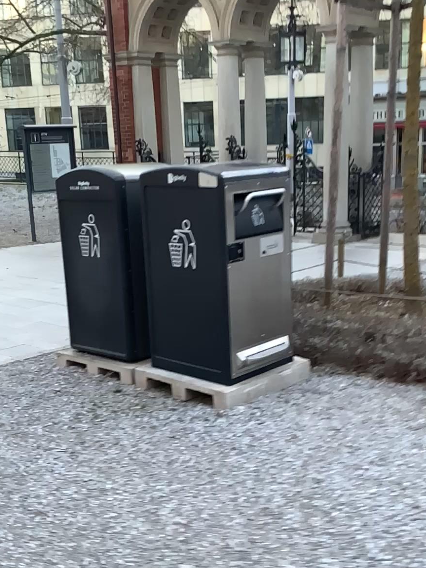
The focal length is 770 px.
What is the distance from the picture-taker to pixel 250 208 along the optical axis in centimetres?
442

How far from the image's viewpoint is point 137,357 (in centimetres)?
499

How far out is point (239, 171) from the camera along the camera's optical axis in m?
4.40

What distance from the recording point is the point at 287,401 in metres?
4.47

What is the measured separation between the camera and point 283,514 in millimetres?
3157

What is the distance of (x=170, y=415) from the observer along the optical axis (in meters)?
4.34

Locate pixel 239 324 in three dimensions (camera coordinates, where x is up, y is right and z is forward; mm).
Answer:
(-236, 157, 4470)

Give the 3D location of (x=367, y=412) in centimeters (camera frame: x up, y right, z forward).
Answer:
(-71, 86, 426)

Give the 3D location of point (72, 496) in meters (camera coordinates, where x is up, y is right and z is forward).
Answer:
(-0.94, -0.62, 3.39)

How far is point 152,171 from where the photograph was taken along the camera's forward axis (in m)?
4.71

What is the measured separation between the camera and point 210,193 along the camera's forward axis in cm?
429

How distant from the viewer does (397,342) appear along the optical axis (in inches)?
187
